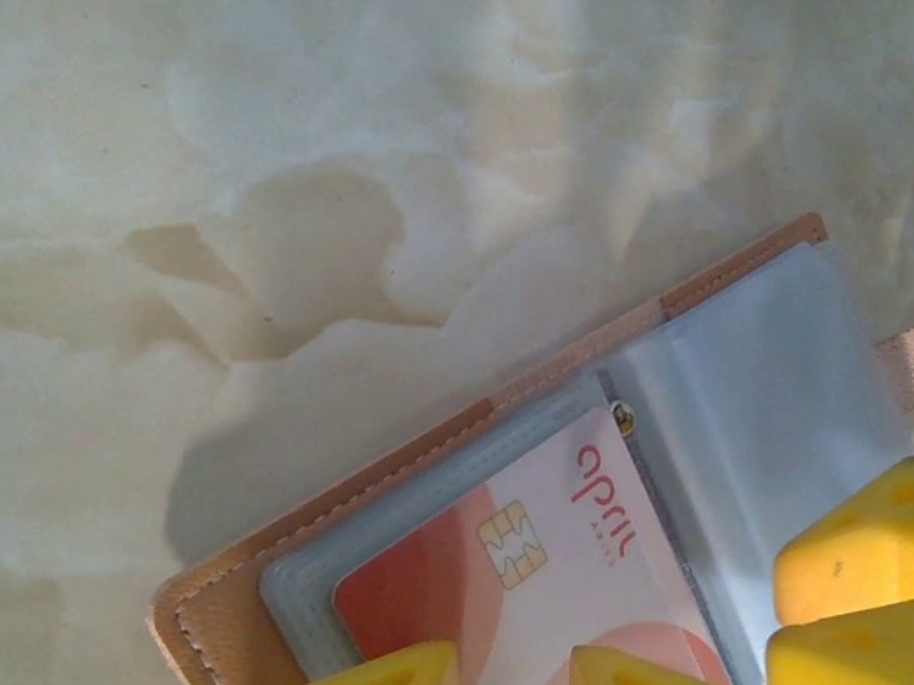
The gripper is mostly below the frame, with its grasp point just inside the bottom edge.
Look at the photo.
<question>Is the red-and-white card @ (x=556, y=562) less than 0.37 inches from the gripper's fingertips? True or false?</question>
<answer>false</answer>
